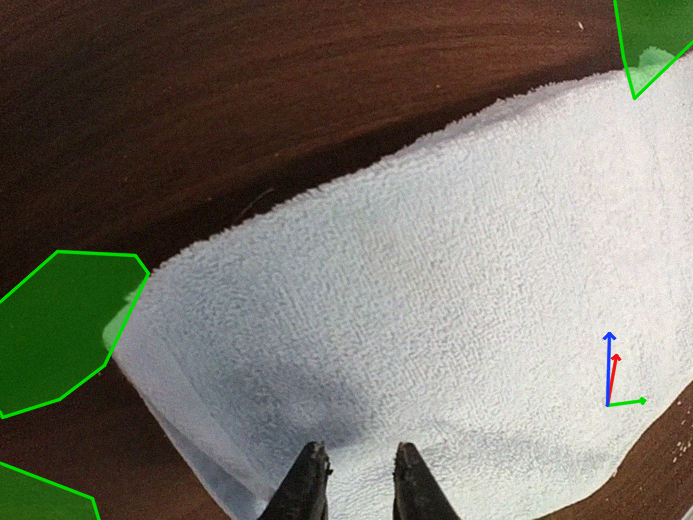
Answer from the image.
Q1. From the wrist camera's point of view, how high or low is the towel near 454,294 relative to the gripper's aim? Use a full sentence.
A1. Viewed through the wrist-mounted camera, the towel near 454,294 is displaced vertically from the gripper's boresight by 3.1 centimetres up.

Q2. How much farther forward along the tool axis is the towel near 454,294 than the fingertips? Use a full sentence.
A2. Counting only the direction the gripper points, the towel near 454,294 is ahead of the jaw tips by 4.2 centimetres.

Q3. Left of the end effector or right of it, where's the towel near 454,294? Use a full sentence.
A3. To reach the towel near 454,294, the hand has to go right.

